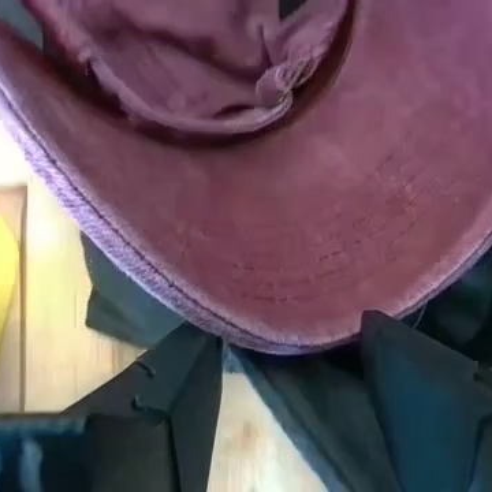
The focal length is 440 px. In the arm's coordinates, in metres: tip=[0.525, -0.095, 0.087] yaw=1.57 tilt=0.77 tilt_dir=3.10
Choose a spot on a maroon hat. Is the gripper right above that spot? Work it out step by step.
Maroon hat: at (289, 149)
Going straight down, the gripper lands at: (298, 327)
Offset right in the picture: about 0.001 m
Offset up in the picture: about 0.063 m
Picture right, in the arm's axes = (cos(yaw), sin(yaw)) = (cos(1.57), sin(1.57)) = (0.001, 1.000)
Picture up, in the arm's axes = (-sin(yaw), cos(yaw)) = (-1.000, 0.001)
Move = offset right * picture right + offset up * picture up = 0.001 * (0.001, 1.000) + 0.063 * (-1.000, 0.001) = (-0.063, 0.001) m
Target = tip + move = (0.525, -0.095) + (-0.063, 0.001) = (0.462, -0.094) m
Distance to move = sqrt((-0.063)^2 + 0.001^2) = 0.063 m
Lined up (within 0.02 m)? 0.063 >= 0.02, so no
